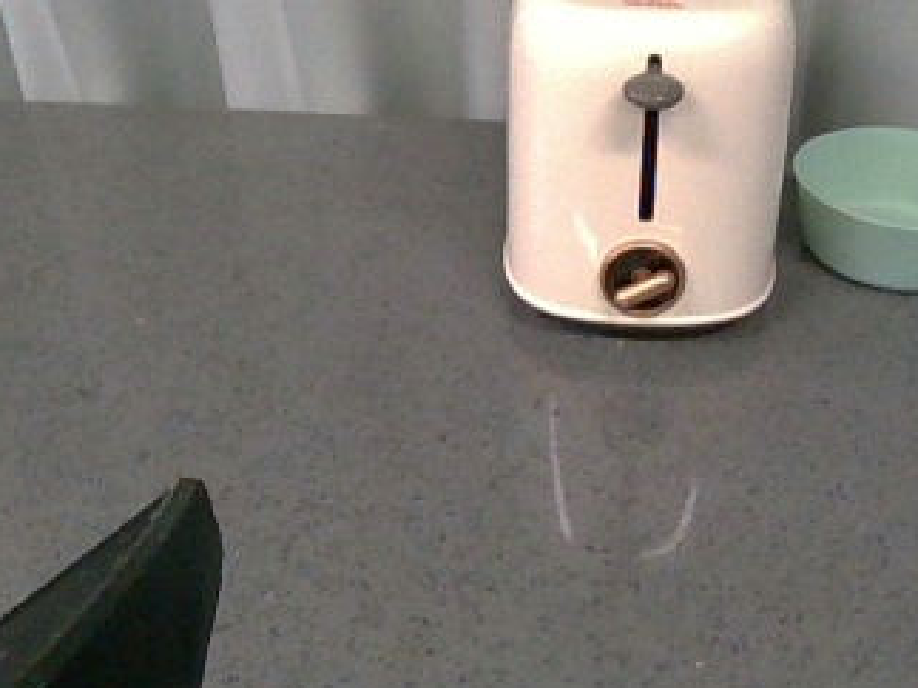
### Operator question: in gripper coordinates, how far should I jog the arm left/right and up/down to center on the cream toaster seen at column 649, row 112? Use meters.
0.030 m to the right, then 0.105 m down

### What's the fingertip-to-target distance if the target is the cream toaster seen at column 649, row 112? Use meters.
About 0.389 m

